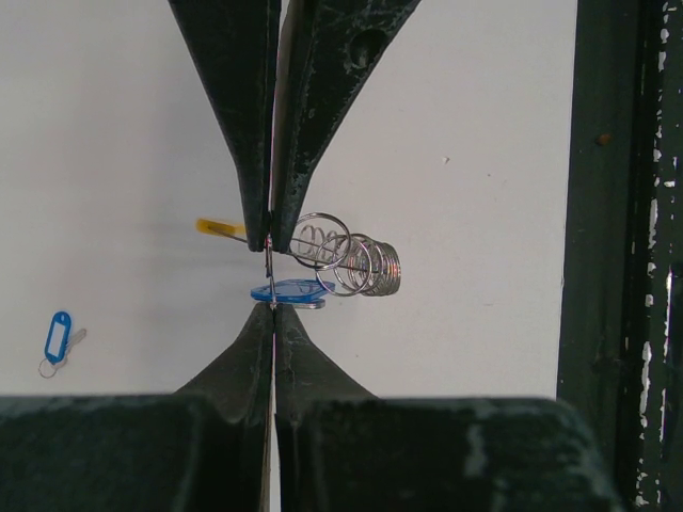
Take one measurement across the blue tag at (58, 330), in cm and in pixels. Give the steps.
True size ≈ 4.8 cm
Edges: (52, 363), (63, 312)
Apparent size = sqrt((63 - 52)^2 + (363 - 312)^2) = 52 px
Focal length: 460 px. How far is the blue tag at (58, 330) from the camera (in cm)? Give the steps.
Distance from the camera = focal length * true size / apparent size = 460 * 4.8 / 52 = 42.5 cm
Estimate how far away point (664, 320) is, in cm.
25.0
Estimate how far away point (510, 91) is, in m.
0.283
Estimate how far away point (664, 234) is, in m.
0.251
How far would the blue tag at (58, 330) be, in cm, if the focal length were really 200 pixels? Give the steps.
Distance from the camera = focal length * true size / apparent size = 200 * 4.8 / 52 = 18.5 cm
